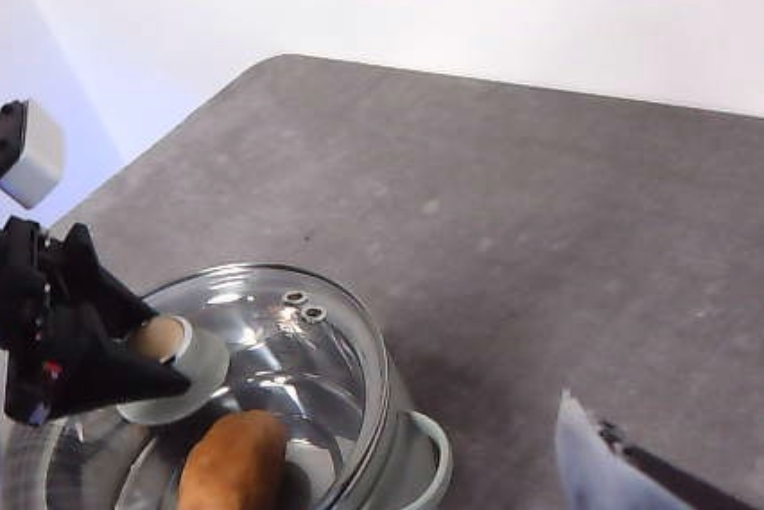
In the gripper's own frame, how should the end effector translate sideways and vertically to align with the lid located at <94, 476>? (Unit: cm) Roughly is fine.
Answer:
12 cm to the left, then 24 cm down
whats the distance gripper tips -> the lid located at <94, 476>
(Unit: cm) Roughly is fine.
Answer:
42 cm
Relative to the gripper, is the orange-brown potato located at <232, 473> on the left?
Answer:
yes
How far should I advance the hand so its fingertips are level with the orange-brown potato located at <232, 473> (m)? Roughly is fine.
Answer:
0.29 m
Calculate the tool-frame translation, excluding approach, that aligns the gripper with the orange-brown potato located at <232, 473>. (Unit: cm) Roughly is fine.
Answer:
3 cm to the left, then 21 cm down
